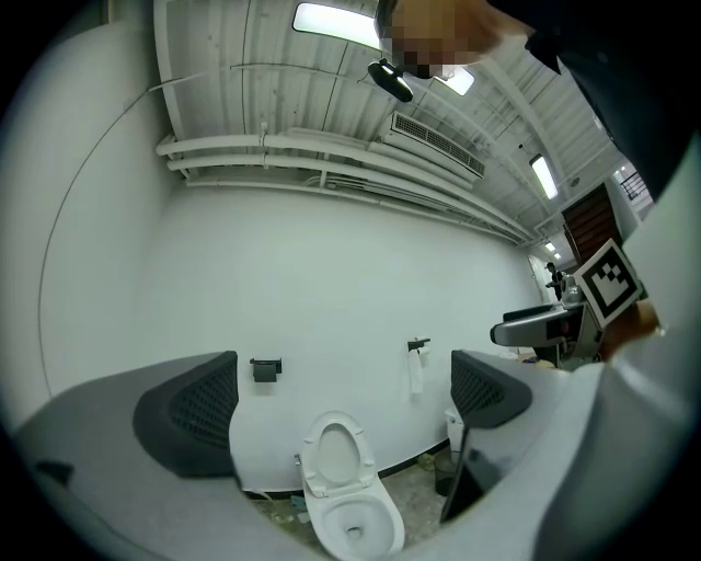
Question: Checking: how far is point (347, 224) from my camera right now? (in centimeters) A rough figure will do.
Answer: 146 centimeters.

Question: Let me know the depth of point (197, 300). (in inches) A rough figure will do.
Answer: I'd estimate 34 inches.

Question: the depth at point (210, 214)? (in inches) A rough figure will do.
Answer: 43 inches.

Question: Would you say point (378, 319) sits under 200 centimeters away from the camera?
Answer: Yes

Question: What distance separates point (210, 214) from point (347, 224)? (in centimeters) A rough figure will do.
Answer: Best guess: 121 centimeters.

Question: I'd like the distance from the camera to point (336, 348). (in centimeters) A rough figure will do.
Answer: I'd estimate 106 centimeters.

